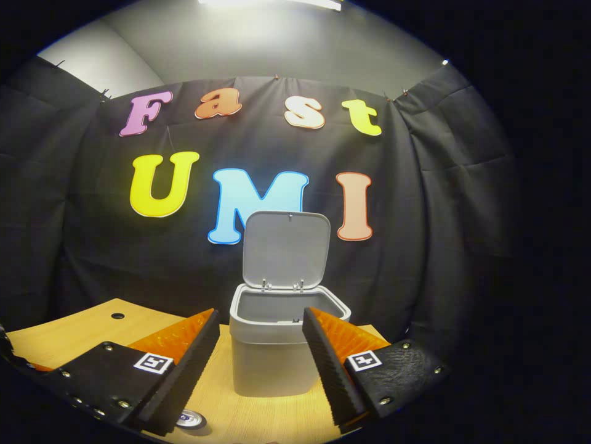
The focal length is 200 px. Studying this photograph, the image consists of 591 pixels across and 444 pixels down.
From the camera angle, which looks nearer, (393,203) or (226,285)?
(226,285)

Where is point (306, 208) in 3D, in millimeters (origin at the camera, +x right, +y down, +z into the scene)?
(41, -56, 695)

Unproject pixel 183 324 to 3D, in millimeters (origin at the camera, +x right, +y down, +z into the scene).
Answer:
(-71, 77, 97)

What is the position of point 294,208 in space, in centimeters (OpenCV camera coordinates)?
(-0.2, -5.2, 68.1)

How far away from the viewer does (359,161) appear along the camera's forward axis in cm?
76.0

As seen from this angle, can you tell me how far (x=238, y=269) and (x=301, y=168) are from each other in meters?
0.471

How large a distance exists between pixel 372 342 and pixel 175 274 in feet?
2.301

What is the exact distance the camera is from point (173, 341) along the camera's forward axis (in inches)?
2.87

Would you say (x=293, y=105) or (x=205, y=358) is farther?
(x=293, y=105)

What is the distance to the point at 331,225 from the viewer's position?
71.3 cm

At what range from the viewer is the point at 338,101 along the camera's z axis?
2.582ft

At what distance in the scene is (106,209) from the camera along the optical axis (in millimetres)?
516

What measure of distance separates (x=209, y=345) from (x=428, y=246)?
0.925 metres

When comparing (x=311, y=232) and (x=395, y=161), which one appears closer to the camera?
(x=311, y=232)

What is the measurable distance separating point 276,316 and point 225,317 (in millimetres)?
325

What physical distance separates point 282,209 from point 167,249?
447 millimetres

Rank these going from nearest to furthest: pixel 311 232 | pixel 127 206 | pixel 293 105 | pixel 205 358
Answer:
pixel 205 358 < pixel 311 232 < pixel 127 206 < pixel 293 105

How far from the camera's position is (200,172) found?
62.9 cm

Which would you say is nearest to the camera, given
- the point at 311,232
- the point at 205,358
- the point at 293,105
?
the point at 205,358

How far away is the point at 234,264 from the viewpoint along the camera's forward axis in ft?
2.082

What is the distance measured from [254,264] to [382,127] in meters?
0.929

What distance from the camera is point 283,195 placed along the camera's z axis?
0.676 metres

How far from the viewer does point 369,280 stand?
731 mm
